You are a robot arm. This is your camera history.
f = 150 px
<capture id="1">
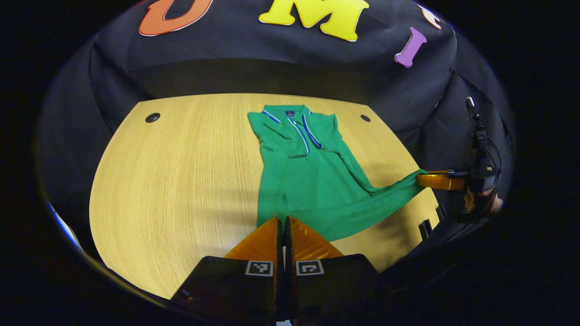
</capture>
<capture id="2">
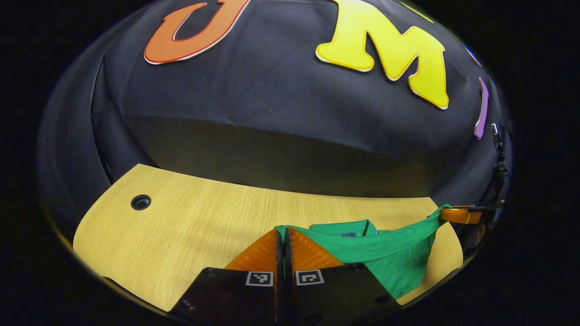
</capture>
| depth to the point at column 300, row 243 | 10.2 cm. |
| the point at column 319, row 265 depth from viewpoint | 6.6 cm. |
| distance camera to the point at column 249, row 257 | 7.5 cm. |
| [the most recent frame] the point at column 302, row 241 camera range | 10.5 cm. |
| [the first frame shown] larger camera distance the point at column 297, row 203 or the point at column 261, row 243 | The point at column 297, row 203. |
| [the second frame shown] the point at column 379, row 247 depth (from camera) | 20.1 cm. |
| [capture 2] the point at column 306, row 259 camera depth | 7.7 cm. |
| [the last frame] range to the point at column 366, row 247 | 20.3 cm. |
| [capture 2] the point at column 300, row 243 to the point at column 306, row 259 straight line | 2.4 cm. |
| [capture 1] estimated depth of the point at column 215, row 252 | 17.4 cm. |
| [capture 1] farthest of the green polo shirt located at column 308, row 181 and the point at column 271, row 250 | The green polo shirt located at column 308, row 181. |
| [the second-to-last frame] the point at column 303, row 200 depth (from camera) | 24.1 cm. |
